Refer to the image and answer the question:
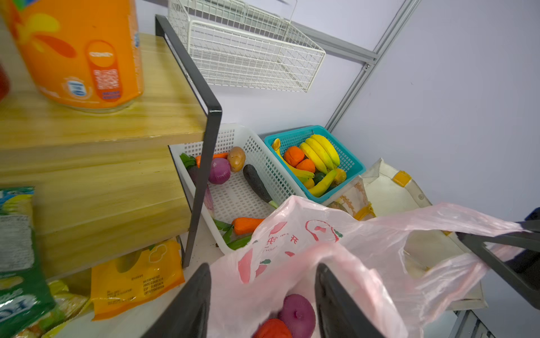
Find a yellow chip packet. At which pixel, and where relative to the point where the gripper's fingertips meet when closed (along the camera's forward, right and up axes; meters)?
(134, 275), offset (0.221, -0.216, -0.117)

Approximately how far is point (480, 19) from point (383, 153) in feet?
1.34

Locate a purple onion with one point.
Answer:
[297, 314]

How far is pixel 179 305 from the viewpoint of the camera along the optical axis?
68 millimetres

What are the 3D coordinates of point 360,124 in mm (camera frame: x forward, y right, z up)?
(798, 403, 163)

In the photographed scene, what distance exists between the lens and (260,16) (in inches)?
16.26

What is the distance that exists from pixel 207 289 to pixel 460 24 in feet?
2.75

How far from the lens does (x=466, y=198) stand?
1.881 feet

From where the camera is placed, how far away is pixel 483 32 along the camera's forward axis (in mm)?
501

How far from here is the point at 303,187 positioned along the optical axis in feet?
1.75

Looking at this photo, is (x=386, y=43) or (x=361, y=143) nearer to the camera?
(x=386, y=43)

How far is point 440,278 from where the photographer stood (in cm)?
19.4

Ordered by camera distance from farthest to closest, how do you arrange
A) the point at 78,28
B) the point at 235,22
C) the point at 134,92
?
the point at 235,22 > the point at 134,92 > the point at 78,28

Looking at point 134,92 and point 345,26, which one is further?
point 345,26

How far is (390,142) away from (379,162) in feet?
0.91

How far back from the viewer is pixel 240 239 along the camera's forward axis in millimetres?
457

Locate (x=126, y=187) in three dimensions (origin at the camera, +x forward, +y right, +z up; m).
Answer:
(0.292, -0.213, -0.030)

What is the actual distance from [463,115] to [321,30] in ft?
1.55

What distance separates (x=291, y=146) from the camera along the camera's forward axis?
749mm
